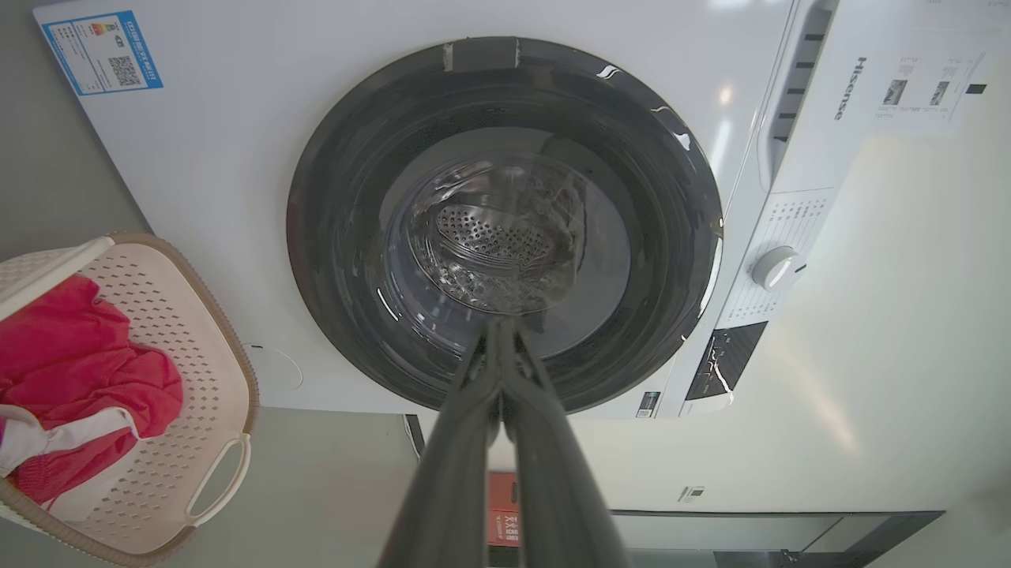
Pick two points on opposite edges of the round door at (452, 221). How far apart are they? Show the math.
True span ≈ 46.2 cm
Opposite edges: (287, 217), (721, 229)
Span in pixels = √((721 − 287)² + (229 − 217)²) = 434 px
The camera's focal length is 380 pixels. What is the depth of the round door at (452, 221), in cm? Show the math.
Distance from the camera = focal length × true span ÷ span in pixels = 380 × 46.2 ÷ 434 = 40.5 cm
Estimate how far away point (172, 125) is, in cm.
39.7
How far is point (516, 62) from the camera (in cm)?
31.7
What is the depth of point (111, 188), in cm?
44.6
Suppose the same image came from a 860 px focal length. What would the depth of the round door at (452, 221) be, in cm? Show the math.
Distance from the camera = focal length × true span ÷ span in pixels = 860 × 46.2 ÷ 434 = 91.5 cm
